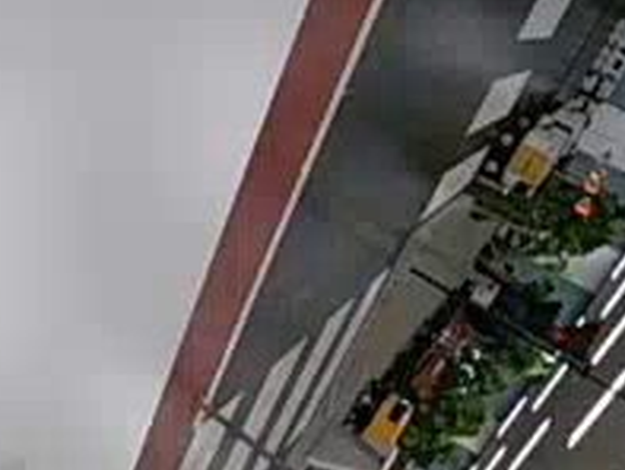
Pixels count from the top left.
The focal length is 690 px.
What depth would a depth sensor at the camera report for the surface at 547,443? approximately 8.39 meters
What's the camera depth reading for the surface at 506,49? approximately 5.96 meters
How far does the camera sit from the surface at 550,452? approximately 8.21 meters
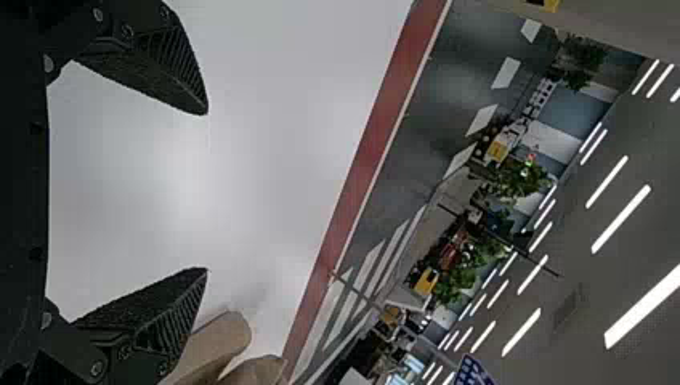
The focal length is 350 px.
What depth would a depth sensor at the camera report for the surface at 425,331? approximately 10.34 meters
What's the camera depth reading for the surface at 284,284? approximately 0.61 meters
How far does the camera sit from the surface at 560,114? approximately 12.21 meters
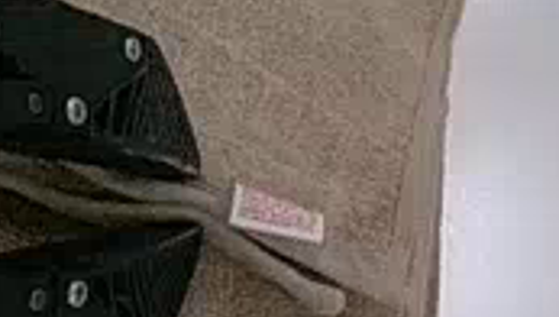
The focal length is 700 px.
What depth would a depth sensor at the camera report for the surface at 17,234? approximately 0.20 meters
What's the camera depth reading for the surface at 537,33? approximately 0.38 meters
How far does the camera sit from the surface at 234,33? approximately 0.26 meters
